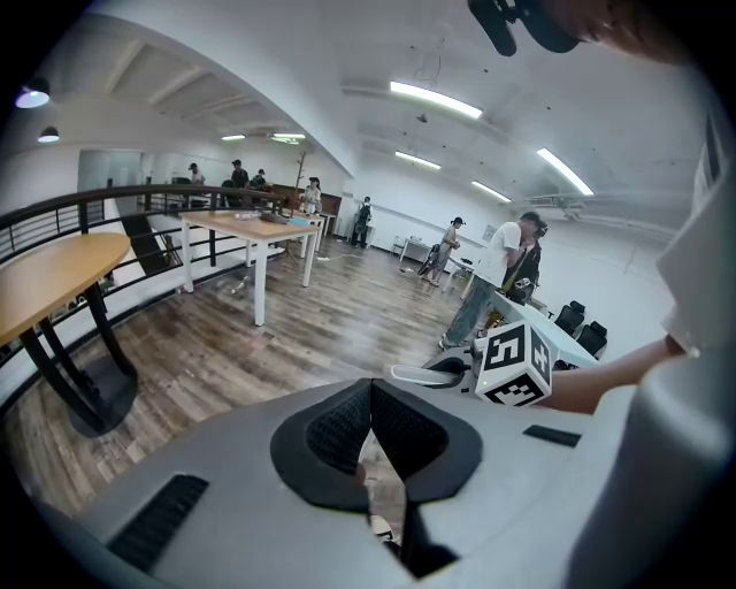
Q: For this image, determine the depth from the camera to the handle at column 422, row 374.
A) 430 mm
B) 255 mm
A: B)
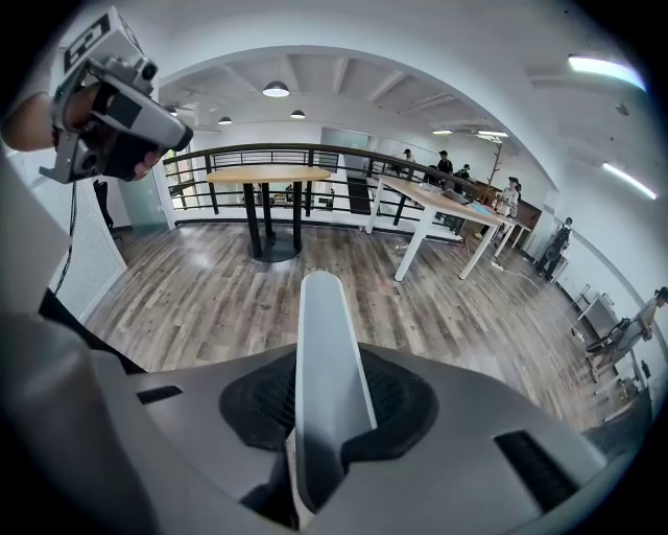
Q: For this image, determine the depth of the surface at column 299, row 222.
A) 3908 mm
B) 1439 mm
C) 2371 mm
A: B)
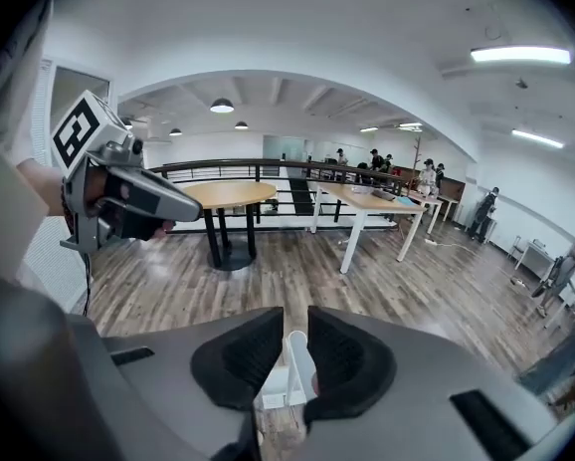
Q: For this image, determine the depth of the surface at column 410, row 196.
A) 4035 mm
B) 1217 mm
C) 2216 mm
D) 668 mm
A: C)
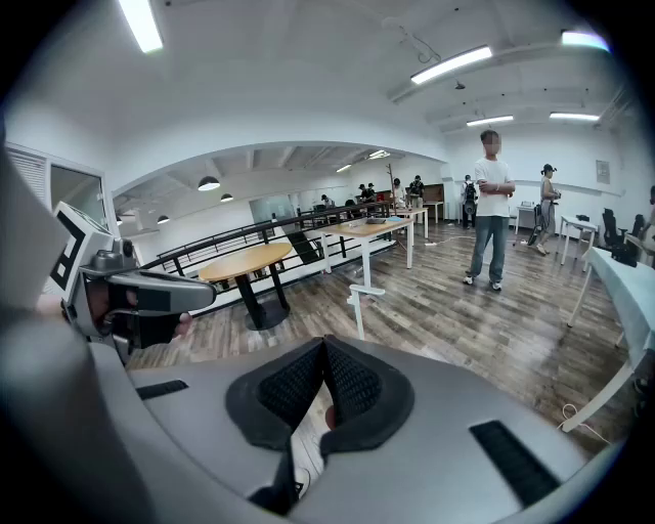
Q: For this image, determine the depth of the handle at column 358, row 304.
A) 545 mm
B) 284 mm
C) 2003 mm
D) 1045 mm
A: A)
